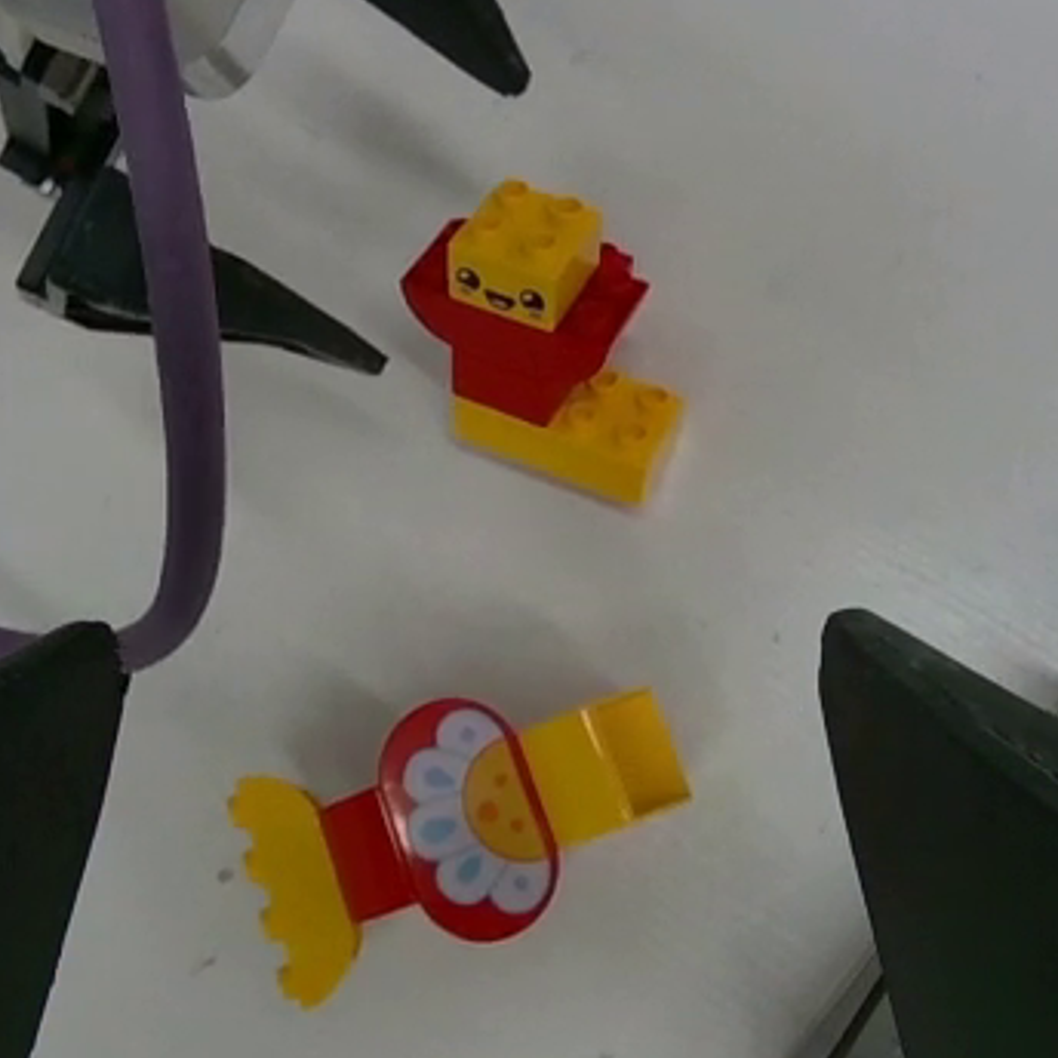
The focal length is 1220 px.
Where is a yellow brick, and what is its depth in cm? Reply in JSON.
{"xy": [527, 247], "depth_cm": 31.6}
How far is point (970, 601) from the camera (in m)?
0.354
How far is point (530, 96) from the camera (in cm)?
41.3
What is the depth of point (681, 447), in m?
0.379
